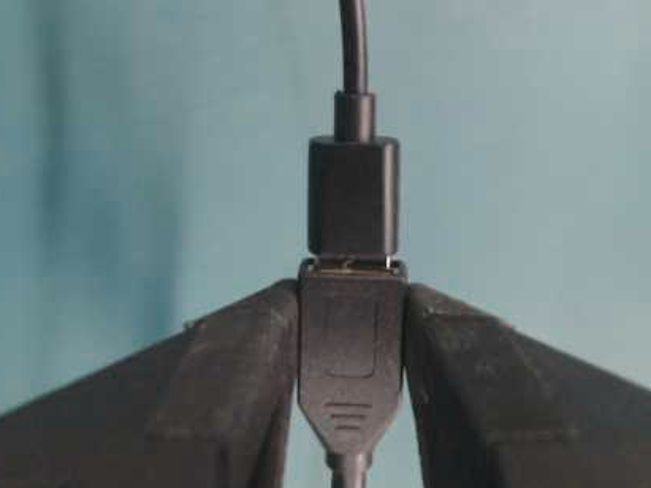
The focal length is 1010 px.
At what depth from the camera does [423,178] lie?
192mm

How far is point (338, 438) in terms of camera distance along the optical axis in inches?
6.23

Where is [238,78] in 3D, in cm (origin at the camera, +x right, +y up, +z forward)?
(-1.6, 3.0, 18.5)

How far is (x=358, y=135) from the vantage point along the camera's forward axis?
0.516 feet

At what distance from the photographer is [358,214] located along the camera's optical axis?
15.6 cm

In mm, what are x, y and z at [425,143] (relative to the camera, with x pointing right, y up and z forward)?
(19, 19, 191)

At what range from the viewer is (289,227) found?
0.629 ft

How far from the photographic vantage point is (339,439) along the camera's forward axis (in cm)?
15.8

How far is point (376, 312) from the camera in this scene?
15.4 centimetres

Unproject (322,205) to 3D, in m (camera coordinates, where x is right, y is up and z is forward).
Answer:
(0.000, 0.006, 0.156)

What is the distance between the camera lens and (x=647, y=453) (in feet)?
0.265

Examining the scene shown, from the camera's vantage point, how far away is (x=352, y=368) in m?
0.156
